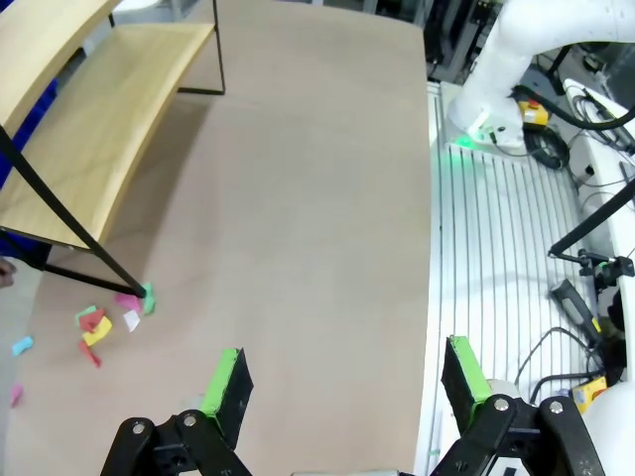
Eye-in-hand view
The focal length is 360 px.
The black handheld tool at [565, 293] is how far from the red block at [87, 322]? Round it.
~88 cm
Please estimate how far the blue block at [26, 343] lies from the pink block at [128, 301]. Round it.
~20 cm
